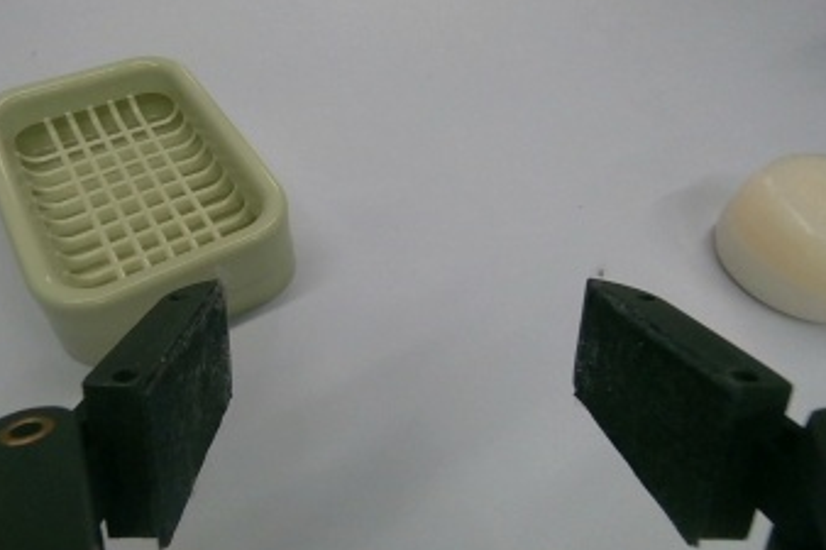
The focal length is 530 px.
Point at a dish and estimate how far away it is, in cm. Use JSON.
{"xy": [133, 196], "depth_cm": 19.9}
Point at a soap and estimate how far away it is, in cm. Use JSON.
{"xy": [800, 243], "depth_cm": 18.3}
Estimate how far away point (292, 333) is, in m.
0.19
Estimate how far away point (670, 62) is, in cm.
31.4
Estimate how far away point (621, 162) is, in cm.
25.3
